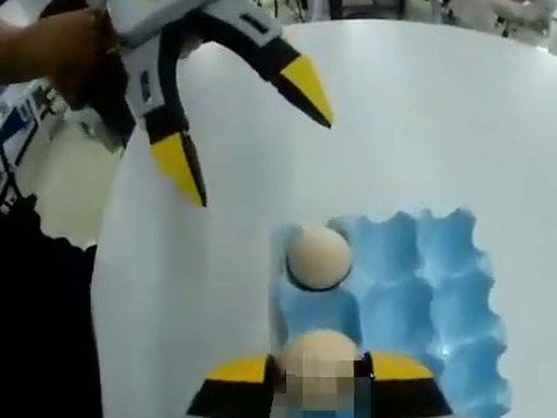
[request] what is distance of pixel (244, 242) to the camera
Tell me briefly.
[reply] Pixel (244, 242) sits about 220 mm away.
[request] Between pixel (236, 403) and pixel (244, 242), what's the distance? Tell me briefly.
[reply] Around 160 mm, point to point.
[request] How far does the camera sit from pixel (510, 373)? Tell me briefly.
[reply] Approximately 117 mm.
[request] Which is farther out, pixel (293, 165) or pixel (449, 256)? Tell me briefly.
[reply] pixel (293, 165)
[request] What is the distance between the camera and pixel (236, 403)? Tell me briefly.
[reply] Somewhere near 63 mm.
